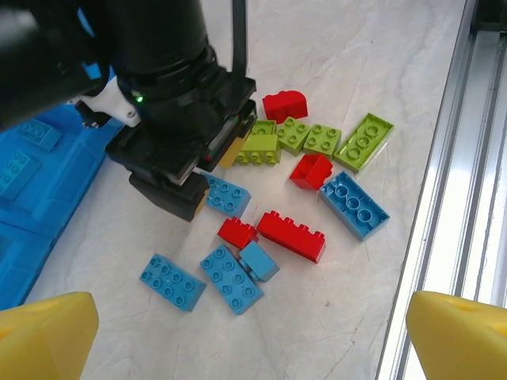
1. What is the depth value of the light blue brick seen at (342, 194)? In inches, please. Number only.
12.2
2. What's the biggest dimension of the red lego seen at (293, 237)? In inches, please. Number only.
2.5
3. how far the long green brick seen at (365, 140) from the red lego seen at (293, 237)
In inches, please. Number only.
5.3
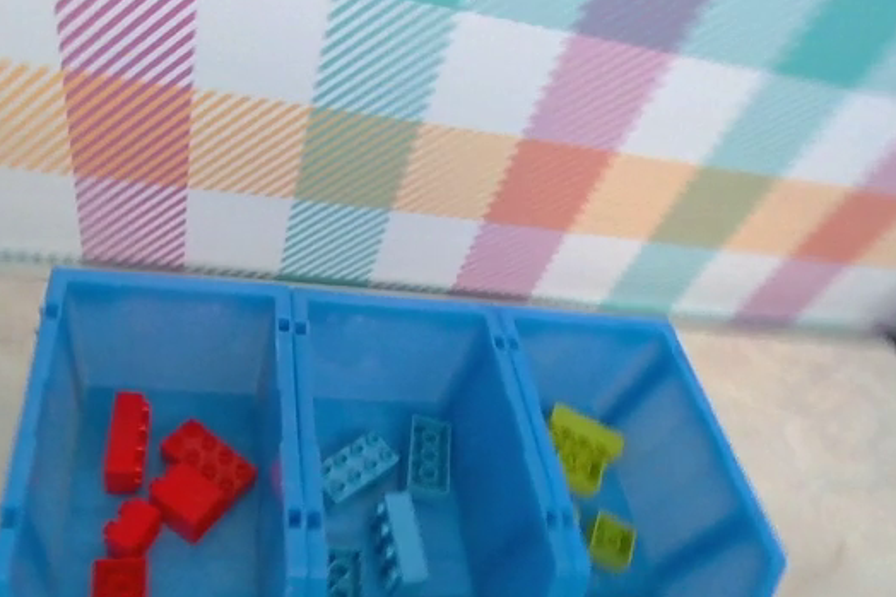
4. What is the depth value of the red lego seen at (130, 423)? In inches, please. Number only.
17.9
5. how far the small red block seen at (130, 536) from the red lego seen at (130, 423)
In inches, please. Number only.
3.2
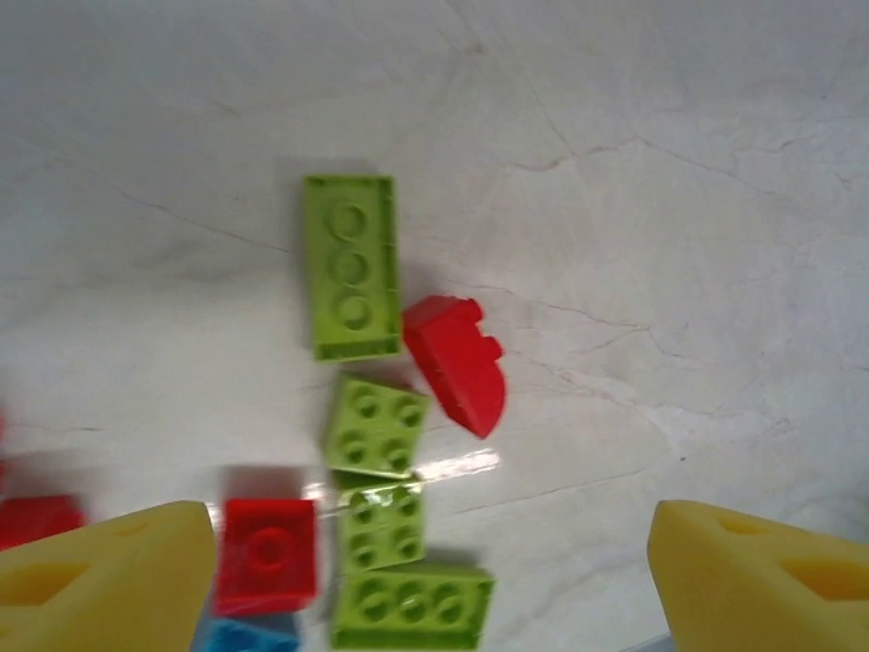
6. What is the depth value of the red lego seen at (456, 359)? In inches, please. Number only.
7.1
7. how far the long green brick seen at (348, 209) from the red lego seen at (456, 359)
In inches, please. Number only.
2.5
